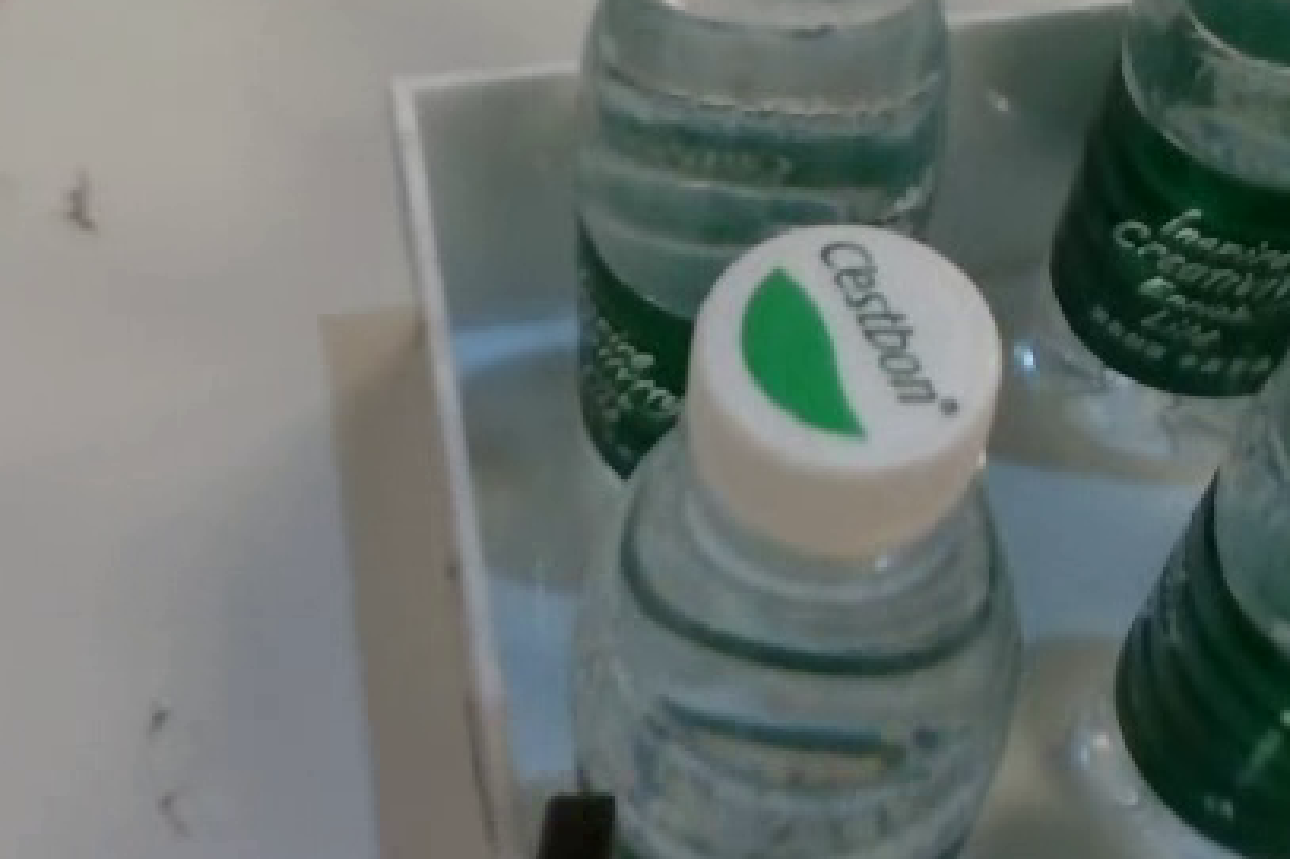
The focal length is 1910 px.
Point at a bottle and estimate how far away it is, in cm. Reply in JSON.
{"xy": [800, 651], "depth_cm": 21.8}
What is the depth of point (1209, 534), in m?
0.296
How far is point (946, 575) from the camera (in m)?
0.217
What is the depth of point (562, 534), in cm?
40.1
